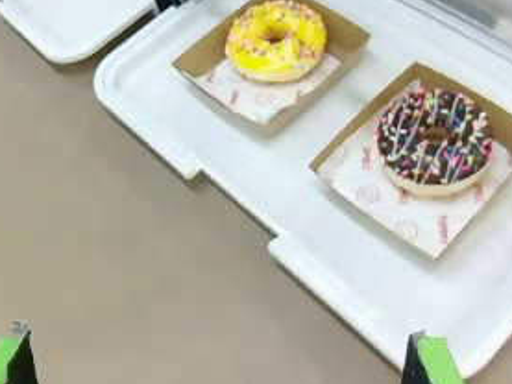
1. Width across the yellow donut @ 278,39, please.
Approximately 3.6 in.
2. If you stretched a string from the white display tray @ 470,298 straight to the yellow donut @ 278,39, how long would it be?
Approximately 11.8 in.
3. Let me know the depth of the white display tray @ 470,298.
Approximately 17.6 in.
